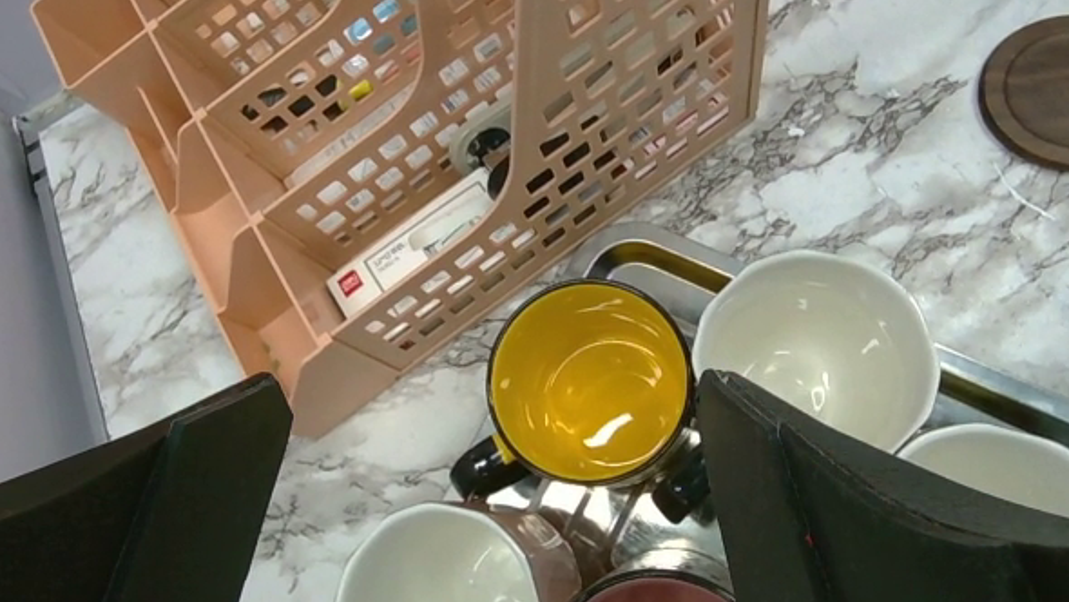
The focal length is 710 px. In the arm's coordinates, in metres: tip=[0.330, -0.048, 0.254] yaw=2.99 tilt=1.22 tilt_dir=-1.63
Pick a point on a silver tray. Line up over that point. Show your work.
Silver tray: at (609, 524)
Going straight down, the gripper lands at: (602, 468)
Error right in the image ≈ -0.008 m
Error up in the image ≈ -0.020 m
Image right, in the arm's axes = (cos(yaw), sin(yaw)) = (cos(2.99), sin(2.99)) = (-0.989, 0.151)
Image up, in the arm's axes = (-sin(yaw), cos(yaw)) = (-0.151, -0.989)
Move = error right · image right + error up · image up = -0.008 · (-0.989, 0.151) + (-0.020) · (-0.151, -0.989) = (0.011, 0.019) m
Goal = tip + move = (0.330, -0.048) + (0.011, 0.019) = (0.341, -0.029) m
Distance to move = √(0.011² + 0.019²) = 0.022 m
Lined up to begin with (within 0.02 m)? 0.022 ≥ 0.02, so no
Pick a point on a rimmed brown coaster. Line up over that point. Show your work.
Rimmed brown coaster: at (1039, 77)
Going straight down, the gripper lands at: (602, 468)
Error right in the image ≈ 0.231 m
Error up in the image ≈ 0.199 m
Image right, in the arm's axes = (cos(yaw), sin(yaw)) = (cos(2.99), sin(2.99)) = (-0.989, 0.151)
Image up, in the arm's axes = (-sin(yaw), cos(yaw)) = (-0.151, -0.989)
Move = error right · image right + error up · image up = 0.231 · (-0.989, 0.151) + 0.199 · (-0.151, -0.989) = (-0.259, -0.162) m
Goal = tip + move = (0.330, -0.048) + (-0.259, -0.162) = (0.071, -0.210) m
Distance to move = √((-0.259)² + (-0.162)²) = 0.305 m
Lined up to begin with (within 0.02 m)? 0.305 ≥ 0.02, so no
